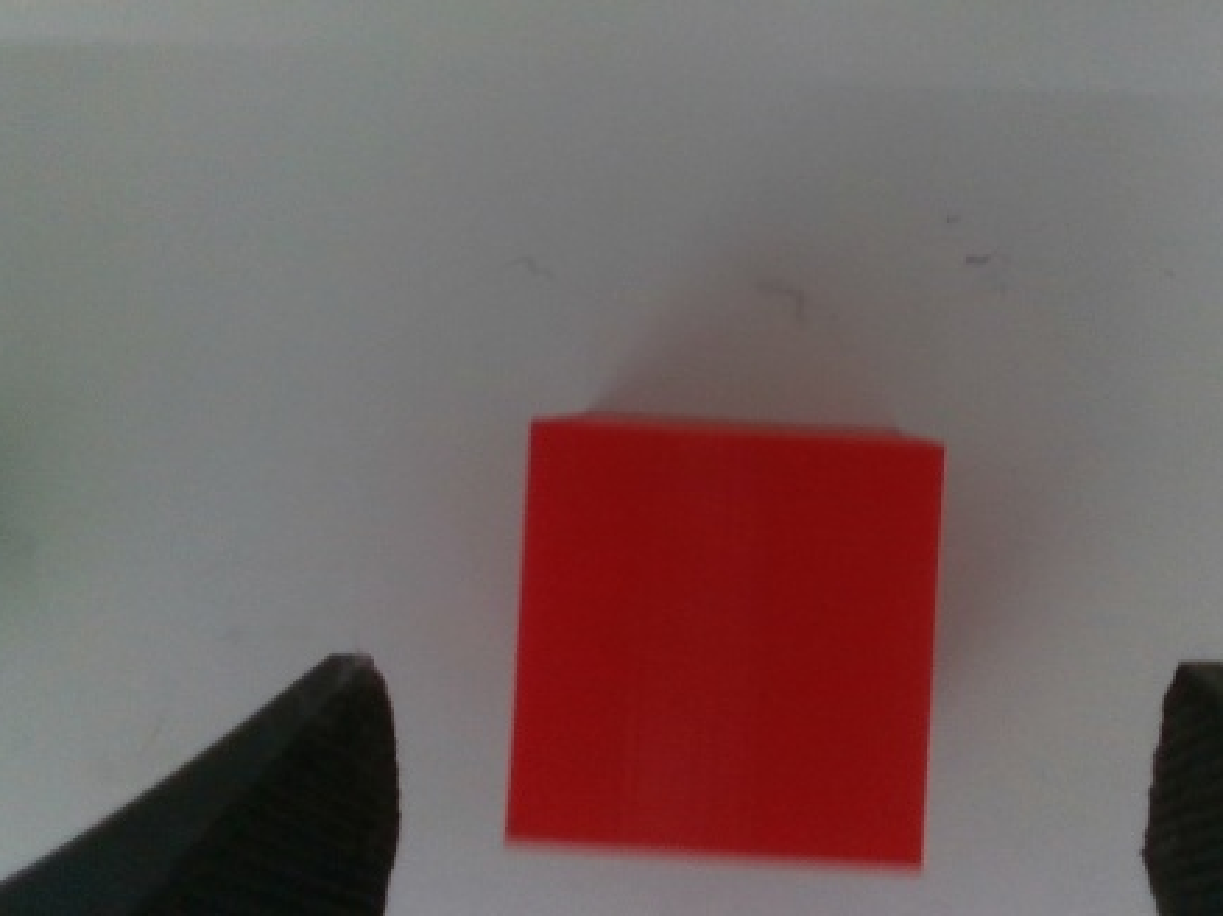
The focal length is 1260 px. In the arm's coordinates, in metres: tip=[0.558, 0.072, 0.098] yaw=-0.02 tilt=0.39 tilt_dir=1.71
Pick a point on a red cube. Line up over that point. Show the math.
Red cube: at (727, 571)
Spot straight below the gripper: (779, 681)
Gap right in the image ~ -0.006 m
Gap up in the image ~ 0.013 m
Image right, in the arm's axes = (cos(yaw), sin(yaw)) = (cos(-0.02), sin(-0.02)) = (1.000, -0.020)
Image up, in the arm's axes = (-sin(yaw), cos(yaw)) = (0.020, 1.000)
Move = gap right * image right + gap up * image up = -0.006 * (1.000, -0.020) + 0.013 * (0.020, 1.000) = (-0.006, 0.013) m
New position = tip + move = (0.558, 0.072) + (-0.006, 0.013) = (0.552, 0.085) m
Length of the move = sqrt((-0.006)**2 + 0.013**2) = 0.014 m
Lined up before the move (within 0.02 m)? 0.014 < 0.02, so yes
